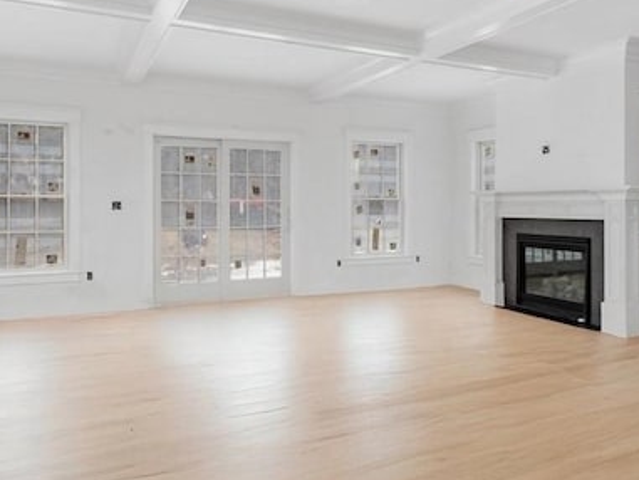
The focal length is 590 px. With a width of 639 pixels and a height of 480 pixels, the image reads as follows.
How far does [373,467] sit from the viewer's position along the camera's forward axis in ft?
8.75

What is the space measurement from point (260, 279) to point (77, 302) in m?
2.18

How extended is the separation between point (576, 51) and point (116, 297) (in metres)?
5.55

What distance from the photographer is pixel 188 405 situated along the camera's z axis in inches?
139

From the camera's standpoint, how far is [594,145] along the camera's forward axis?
18.6 feet

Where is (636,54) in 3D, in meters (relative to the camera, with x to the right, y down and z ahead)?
(2.94, -1.72, 5.32)

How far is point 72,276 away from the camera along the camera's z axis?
21.5ft

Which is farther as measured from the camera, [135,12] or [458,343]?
[458,343]

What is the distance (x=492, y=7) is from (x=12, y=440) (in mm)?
4218

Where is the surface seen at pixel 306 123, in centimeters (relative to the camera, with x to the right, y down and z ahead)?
(-17, -153, 767)

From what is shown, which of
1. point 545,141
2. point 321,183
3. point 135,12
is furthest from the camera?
point 321,183

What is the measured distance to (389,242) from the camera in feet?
27.5

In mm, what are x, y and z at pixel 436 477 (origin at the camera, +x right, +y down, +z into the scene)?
(509, 1024, 2555)

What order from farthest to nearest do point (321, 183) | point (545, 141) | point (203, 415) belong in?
1. point (321, 183)
2. point (545, 141)
3. point (203, 415)

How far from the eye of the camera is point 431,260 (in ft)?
28.1

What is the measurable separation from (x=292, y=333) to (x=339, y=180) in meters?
2.97

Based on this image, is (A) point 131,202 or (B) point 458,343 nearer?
(B) point 458,343

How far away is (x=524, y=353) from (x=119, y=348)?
3.32m

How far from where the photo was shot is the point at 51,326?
5891 mm

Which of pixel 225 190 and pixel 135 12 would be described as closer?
pixel 135 12

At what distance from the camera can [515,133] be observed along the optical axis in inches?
264

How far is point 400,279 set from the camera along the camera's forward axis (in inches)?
328

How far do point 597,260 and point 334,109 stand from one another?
3.84 meters
